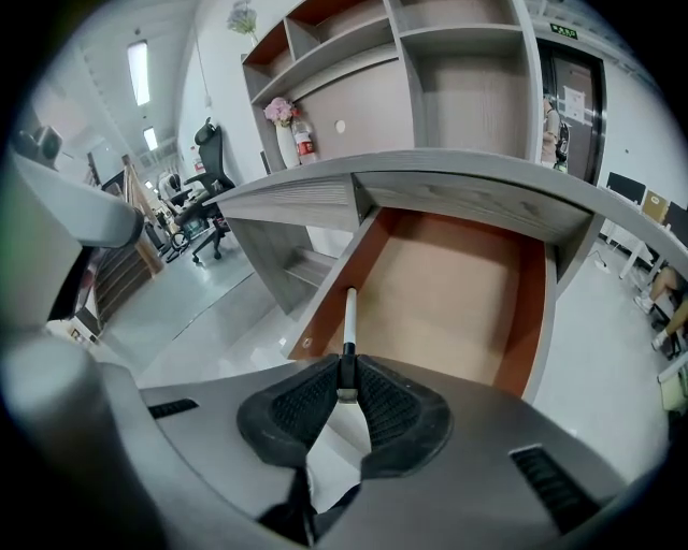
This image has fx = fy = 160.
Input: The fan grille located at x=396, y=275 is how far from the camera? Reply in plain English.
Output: The camera can't see the fan grille from here.
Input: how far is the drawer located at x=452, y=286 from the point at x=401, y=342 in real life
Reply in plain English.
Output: distance from the point at x=401, y=342 to the drawer located at x=452, y=286 is roughly 82 mm
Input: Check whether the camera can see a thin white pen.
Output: Yes
